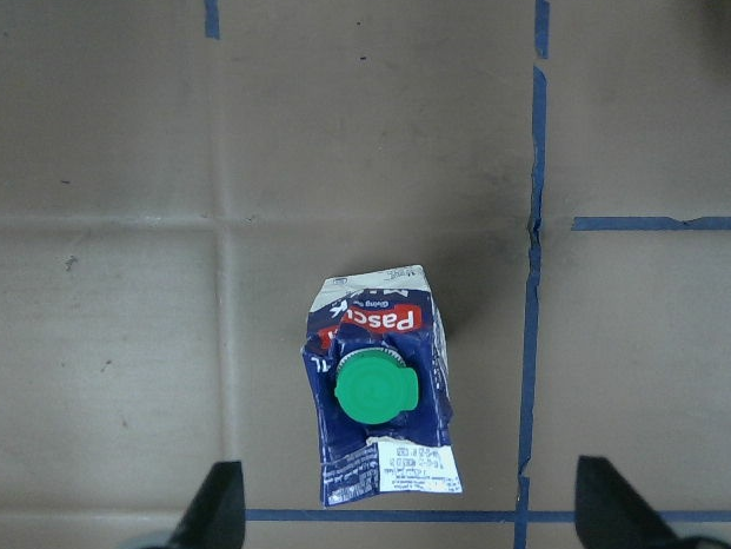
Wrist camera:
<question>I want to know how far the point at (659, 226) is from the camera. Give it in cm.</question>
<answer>I'd estimate 41.1 cm.</answer>
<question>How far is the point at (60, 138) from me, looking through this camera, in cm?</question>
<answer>Roughly 40.8 cm.</answer>
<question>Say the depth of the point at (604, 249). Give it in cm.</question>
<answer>I'd estimate 41.4 cm.</answer>
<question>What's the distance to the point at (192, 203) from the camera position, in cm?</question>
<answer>I'd say 41.4 cm.</answer>
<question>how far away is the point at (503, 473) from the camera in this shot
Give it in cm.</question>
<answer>Approximately 44.1 cm.</answer>
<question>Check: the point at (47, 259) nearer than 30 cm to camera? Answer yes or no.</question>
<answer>no</answer>
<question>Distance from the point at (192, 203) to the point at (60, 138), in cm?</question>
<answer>Somewhere around 10.8 cm.</answer>
